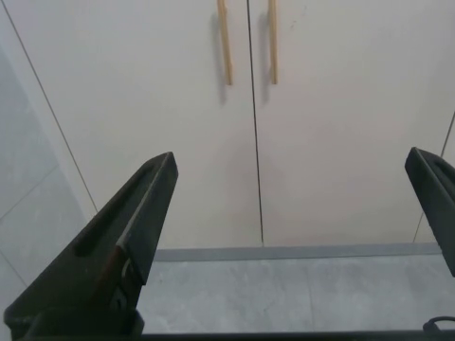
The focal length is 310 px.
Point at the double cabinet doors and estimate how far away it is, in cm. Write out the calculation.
Pixel: (348, 123)
Opposite edges: (59, 124), (449, 124)
Span in the image = 449 − 59 = 390 px
Real span ≈ 79.0 cm
Distance from the camera = focal length × real span ÷ span in the image = 310 × 79.0 ÷ 390 = 62.8 cm
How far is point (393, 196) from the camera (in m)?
0.734
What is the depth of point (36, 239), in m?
0.593
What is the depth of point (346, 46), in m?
0.533
